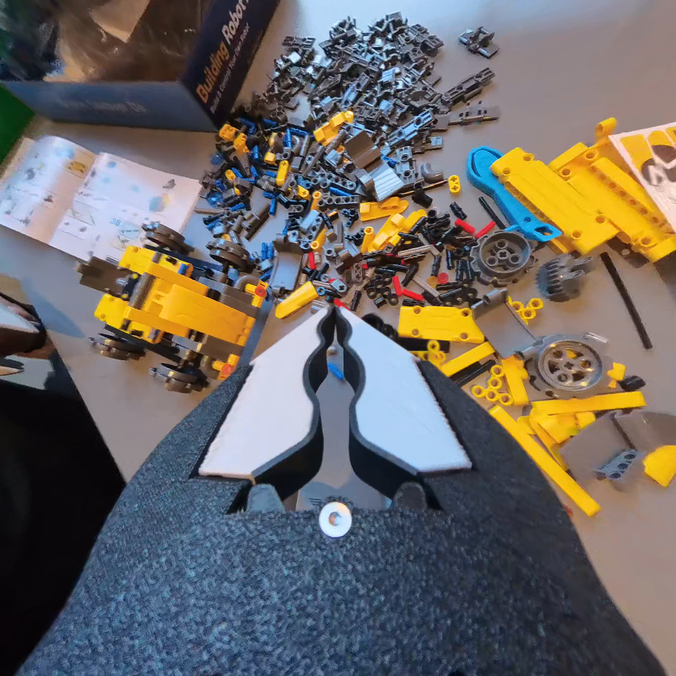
Q1. Need depth of the surface at column 114, row 502 from the camera.
A1. Around 13.3 inches

Q2. Which lies at the greater depth: the surface at column 56, row 4 or the surface at column 555, row 482?
A2. The surface at column 56, row 4

Q3. What depth would a depth sensor at the camera report for the surface at column 87, row 446?
A3. Around 14.1 inches

Q4. Depth estimate for the surface at column 354, row 100, please.
A4. Around 10.3 inches

